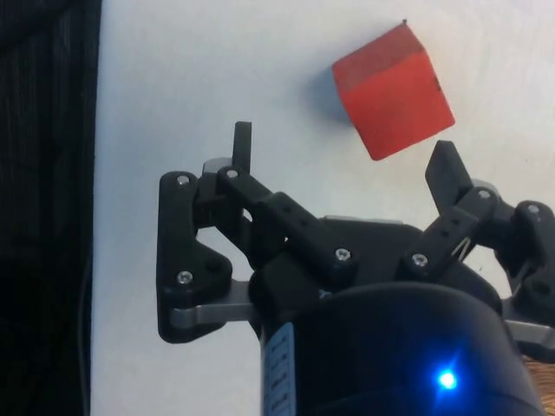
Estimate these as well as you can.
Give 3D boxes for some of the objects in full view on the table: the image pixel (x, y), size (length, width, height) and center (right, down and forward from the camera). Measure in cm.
- red cube: [389, 89], [4.9, 4.8, 5.3], [6.4, -6.8, 30.5] cm

